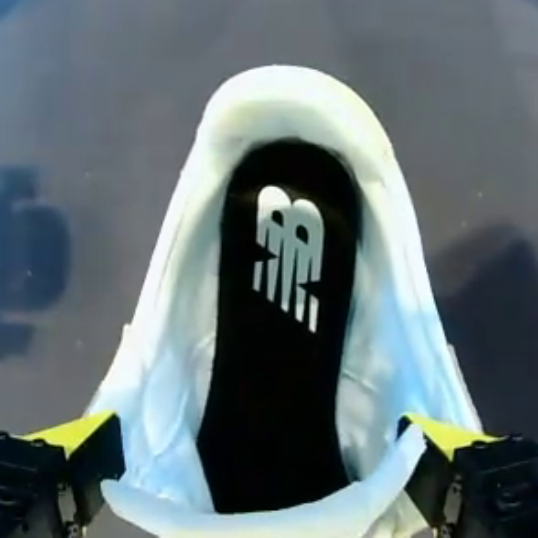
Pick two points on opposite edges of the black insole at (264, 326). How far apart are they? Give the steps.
Actual size ≈ 5.3 cm
Edges: (218, 324), (344, 330)
Apparent size = √((344 − 218)² + (330 − 324)²) = 126 px
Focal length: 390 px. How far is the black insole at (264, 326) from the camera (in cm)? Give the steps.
Distance from the camera = focal length × actual size / apparent size = 390 × 5.3 / 126 = 16.4 cm
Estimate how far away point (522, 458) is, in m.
0.061
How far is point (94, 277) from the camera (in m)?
0.218
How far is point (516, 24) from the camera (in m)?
0.191
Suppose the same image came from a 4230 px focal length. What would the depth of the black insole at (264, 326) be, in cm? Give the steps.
Distance from the camera = focal length × actual size / apparent size = 4230 × 5.3 / 126 = 177.9 cm
